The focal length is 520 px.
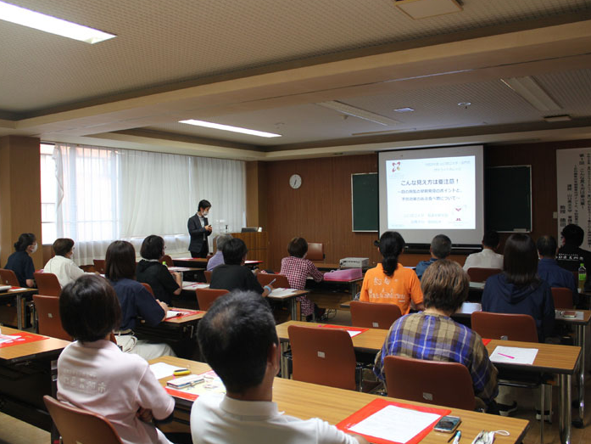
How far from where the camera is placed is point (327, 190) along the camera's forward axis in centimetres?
1133

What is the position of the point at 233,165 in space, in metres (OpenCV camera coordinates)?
(-1.35, -1.22, 11.35)

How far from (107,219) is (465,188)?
6221mm

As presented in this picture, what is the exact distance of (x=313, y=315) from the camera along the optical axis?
5605 mm

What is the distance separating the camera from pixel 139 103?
18.4 feet

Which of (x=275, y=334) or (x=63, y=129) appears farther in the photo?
(x=63, y=129)

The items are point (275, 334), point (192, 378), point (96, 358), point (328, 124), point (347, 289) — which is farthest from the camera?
point (328, 124)

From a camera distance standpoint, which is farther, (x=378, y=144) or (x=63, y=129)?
(x=378, y=144)

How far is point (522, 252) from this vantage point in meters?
3.36

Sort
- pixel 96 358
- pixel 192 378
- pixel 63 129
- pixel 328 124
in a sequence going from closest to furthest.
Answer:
pixel 96 358 → pixel 192 378 → pixel 63 129 → pixel 328 124

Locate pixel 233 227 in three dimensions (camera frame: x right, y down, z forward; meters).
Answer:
(-1.34, 0.11, 11.22)

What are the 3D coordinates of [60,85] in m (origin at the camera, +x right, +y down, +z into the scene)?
(-2.48, -1.44, 5.43)

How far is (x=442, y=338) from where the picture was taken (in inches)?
84.8

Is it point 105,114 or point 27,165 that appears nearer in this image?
point 105,114

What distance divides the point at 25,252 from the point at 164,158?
160 inches

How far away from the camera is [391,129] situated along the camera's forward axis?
9.00 m

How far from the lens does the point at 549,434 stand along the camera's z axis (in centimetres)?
336

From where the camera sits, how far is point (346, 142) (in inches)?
398

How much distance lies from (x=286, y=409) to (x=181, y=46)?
10.6 feet

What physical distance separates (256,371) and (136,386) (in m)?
0.72

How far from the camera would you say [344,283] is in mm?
5652

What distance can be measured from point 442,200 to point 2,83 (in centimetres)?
705

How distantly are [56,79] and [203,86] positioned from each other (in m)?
1.49
